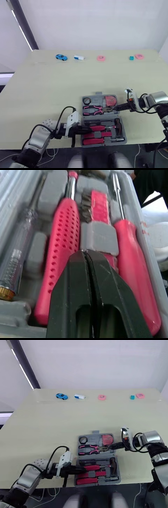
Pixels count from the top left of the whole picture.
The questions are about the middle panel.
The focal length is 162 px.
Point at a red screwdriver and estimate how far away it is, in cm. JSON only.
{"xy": [134, 264], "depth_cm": 11.2}
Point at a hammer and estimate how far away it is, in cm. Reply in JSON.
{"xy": [62, 235], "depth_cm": 11.0}
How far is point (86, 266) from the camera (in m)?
0.08
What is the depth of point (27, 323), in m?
0.08
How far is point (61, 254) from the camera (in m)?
0.10
